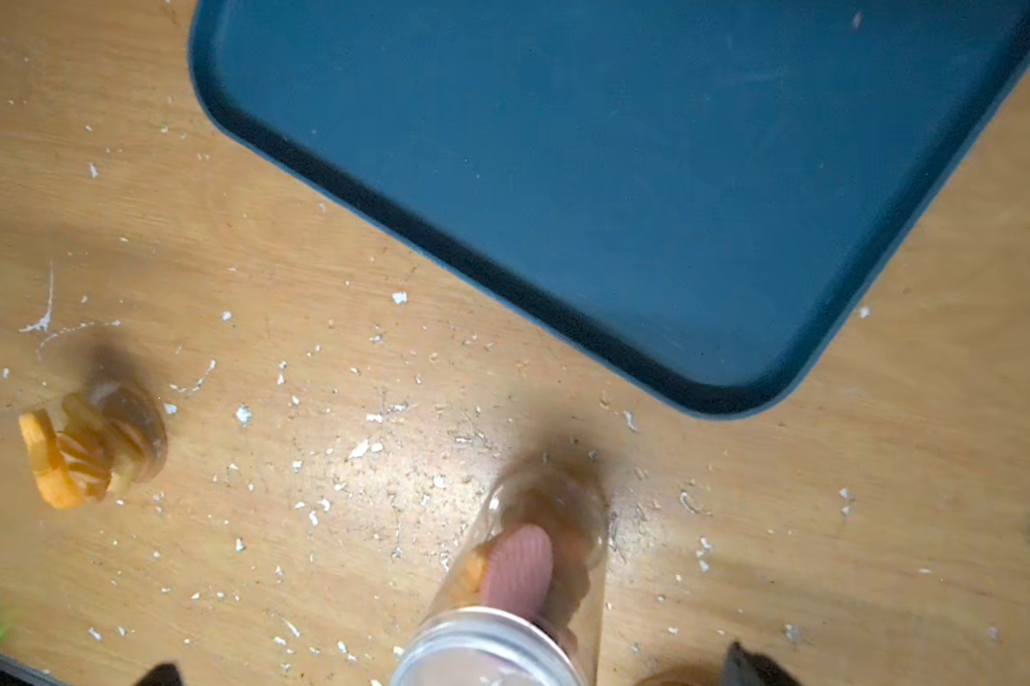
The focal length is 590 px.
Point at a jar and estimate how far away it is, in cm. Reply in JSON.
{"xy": [493, 684], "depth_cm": 18.1}
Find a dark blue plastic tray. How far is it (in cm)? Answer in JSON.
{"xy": [650, 70], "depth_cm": 23.5}
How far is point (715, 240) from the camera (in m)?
0.24
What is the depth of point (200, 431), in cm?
34.4
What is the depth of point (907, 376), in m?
0.23
